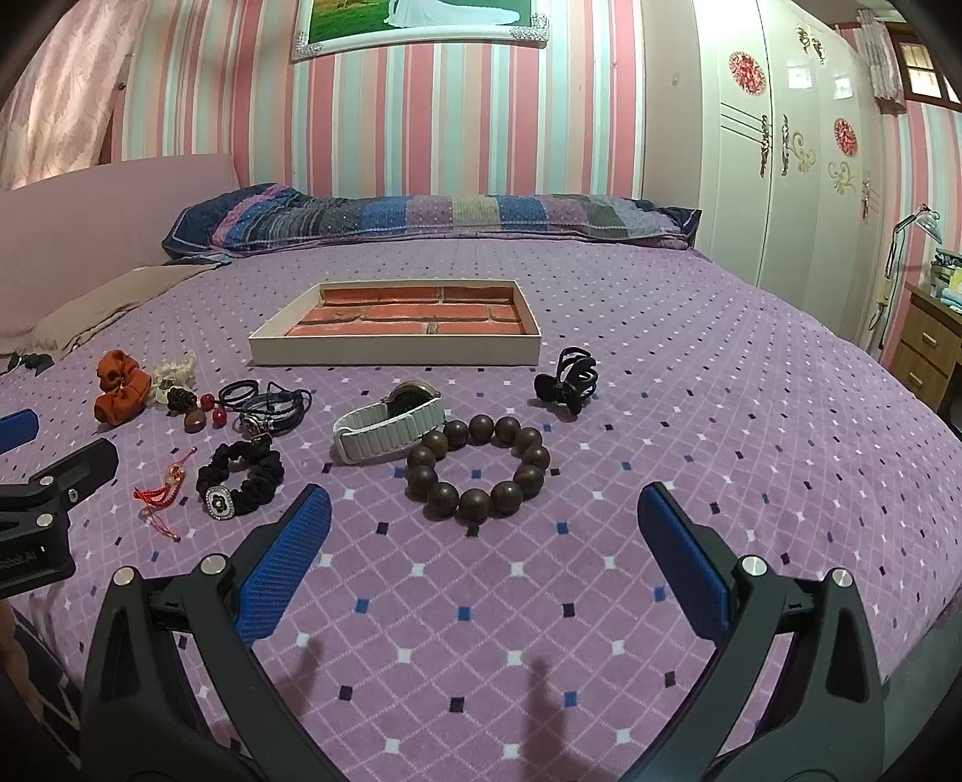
What's your best estimate of how long the white watch is (cm)? Return JSON.
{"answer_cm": 8.5}
which one is more distant the white wardrobe or the bedspread at 536,647
Return JSON.
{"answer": "white wardrobe"}
Let me check the distance from the white wardrobe at 766,197 to the bedspread at 536,647. In cm, please. Return JSON.
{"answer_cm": 184.0}
